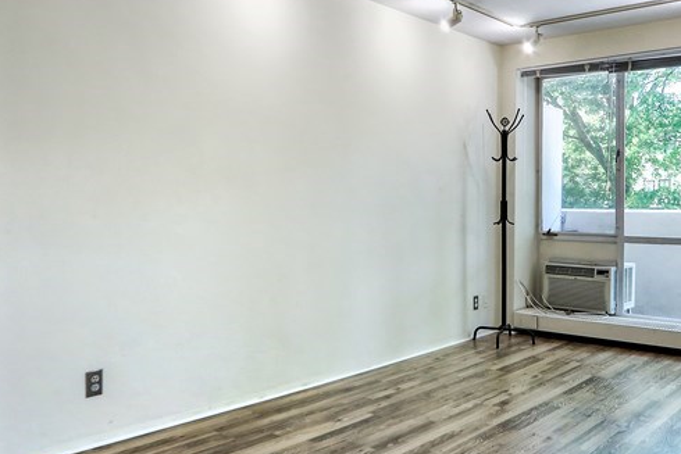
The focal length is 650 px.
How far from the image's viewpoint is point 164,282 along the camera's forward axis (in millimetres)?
3573

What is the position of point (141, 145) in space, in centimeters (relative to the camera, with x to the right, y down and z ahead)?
(-100, -43, 346)

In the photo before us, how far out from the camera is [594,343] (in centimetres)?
538

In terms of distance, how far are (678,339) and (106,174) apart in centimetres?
432

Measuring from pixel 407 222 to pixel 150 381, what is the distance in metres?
2.27

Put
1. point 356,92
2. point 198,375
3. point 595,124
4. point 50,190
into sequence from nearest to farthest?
point 50,190 → point 198,375 → point 356,92 → point 595,124

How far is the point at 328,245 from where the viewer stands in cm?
442

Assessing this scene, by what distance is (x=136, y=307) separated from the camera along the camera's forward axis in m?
3.46

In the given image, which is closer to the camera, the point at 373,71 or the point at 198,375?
the point at 198,375

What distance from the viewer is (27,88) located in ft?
10.1

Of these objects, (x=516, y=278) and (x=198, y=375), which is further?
(x=516, y=278)

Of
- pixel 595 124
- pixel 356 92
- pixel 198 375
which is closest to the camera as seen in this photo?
pixel 198 375

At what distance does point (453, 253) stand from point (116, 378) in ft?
9.75

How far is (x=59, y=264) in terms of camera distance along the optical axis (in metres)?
3.19

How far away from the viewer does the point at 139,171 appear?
3450mm

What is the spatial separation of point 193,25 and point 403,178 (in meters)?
1.98

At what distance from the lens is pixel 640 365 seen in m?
4.65

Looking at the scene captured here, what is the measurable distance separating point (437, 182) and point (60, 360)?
122 inches

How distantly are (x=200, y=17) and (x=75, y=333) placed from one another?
1785mm

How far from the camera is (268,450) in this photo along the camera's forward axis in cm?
324

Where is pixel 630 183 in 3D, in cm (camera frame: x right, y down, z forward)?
(253, -38, 533)

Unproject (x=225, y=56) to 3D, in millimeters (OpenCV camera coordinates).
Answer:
(-632, -987, 3787)

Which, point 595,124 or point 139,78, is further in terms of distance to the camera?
point 595,124
